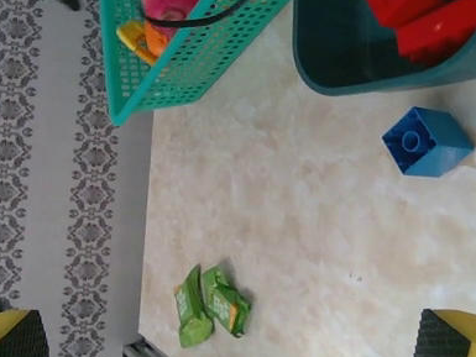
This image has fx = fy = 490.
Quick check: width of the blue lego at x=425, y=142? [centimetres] 4.9cm
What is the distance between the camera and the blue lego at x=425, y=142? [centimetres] 30.3cm
